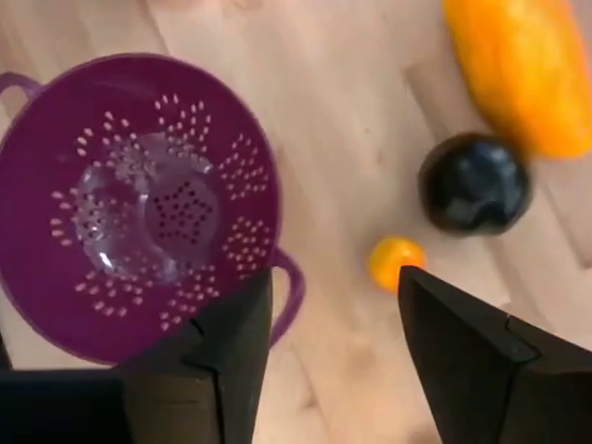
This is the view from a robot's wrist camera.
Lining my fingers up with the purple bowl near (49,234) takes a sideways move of 15.3 cm to the left.
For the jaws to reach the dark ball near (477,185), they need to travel 7.4 cm to the right, 0.2 cm up and 9.7 cm forward.
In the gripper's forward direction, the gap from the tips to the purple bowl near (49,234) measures 10.8 cm.
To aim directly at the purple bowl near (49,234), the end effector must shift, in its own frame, down.
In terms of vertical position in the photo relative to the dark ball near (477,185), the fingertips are further down.
